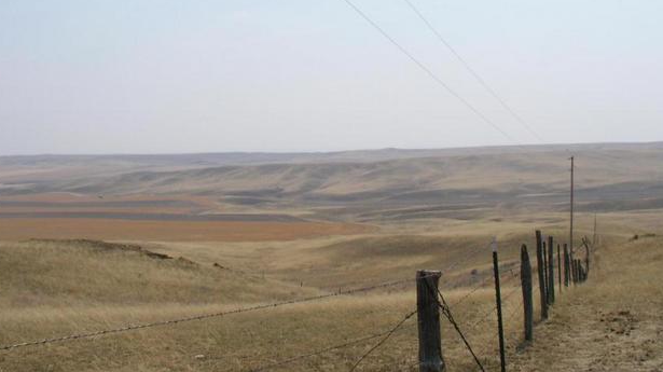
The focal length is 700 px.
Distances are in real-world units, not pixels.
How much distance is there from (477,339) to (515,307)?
15.8ft

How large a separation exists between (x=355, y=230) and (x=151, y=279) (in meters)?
51.7

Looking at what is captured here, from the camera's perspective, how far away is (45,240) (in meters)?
34.7

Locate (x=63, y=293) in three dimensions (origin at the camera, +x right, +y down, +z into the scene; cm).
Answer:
(-973, 391, 2516)

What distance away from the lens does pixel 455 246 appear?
49.2m

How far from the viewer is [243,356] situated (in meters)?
15.0

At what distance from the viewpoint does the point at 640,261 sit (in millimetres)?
31771

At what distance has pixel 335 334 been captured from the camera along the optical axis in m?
16.8

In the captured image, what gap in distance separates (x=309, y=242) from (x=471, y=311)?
45.2 metres

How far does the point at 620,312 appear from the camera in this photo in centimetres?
1683

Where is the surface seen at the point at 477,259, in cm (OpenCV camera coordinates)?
(920, 464, 4399)

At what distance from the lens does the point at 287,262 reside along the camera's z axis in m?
52.3

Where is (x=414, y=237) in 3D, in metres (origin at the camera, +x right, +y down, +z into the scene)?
(6.34, 3.96, 53.19)

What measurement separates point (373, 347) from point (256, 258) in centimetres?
4227

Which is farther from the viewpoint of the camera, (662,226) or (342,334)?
(662,226)

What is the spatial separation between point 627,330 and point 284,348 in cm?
741

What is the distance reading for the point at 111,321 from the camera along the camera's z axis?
726 inches

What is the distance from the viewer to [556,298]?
20510mm

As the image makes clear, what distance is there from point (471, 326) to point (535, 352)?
3147mm

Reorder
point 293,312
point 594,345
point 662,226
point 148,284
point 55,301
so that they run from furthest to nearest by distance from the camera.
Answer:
point 662,226, point 148,284, point 55,301, point 293,312, point 594,345

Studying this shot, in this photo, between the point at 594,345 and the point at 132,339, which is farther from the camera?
the point at 132,339

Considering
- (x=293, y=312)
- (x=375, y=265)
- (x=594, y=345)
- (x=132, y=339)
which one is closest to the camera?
(x=594, y=345)

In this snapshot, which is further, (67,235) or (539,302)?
(67,235)
